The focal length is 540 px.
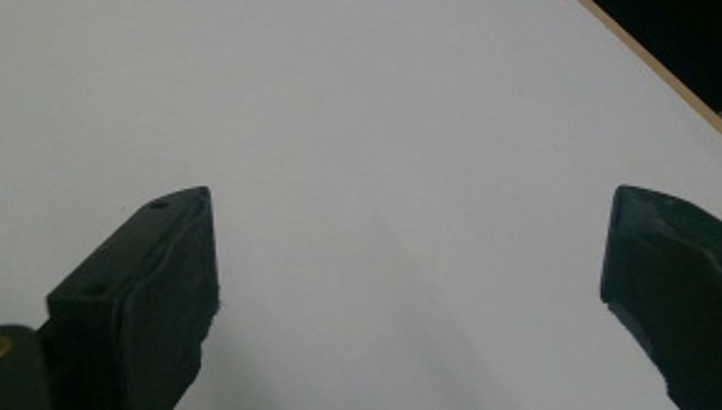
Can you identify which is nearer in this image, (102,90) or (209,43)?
(102,90)

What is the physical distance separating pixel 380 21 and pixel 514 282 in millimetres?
155

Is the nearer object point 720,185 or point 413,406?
point 413,406

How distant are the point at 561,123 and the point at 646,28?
5.318 ft

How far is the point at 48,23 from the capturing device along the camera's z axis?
0.184 meters

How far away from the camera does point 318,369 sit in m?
0.150

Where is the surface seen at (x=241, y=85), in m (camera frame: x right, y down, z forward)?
(-0.045, -0.046, 0.205)

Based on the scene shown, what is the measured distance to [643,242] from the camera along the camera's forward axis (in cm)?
8.7

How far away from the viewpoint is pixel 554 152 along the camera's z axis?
273mm

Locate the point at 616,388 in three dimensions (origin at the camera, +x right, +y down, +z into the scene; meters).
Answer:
(0.090, 0.065, 0.192)

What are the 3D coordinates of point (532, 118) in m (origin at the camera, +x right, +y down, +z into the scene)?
(0.091, -0.046, 0.284)

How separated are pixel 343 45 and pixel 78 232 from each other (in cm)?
15.0

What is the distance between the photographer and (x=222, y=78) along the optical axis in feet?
0.667

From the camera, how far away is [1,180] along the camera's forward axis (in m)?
0.144

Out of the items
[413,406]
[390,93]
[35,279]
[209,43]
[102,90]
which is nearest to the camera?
[35,279]

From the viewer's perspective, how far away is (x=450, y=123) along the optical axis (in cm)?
24.9

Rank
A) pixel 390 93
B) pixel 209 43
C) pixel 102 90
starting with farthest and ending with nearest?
pixel 390 93
pixel 209 43
pixel 102 90

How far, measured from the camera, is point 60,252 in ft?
0.455

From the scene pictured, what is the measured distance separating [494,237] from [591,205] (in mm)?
73

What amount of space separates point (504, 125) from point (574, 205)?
5.1 centimetres

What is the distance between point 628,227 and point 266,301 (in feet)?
0.327

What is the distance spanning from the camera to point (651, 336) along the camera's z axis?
86 mm

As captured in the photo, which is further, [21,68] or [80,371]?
[21,68]
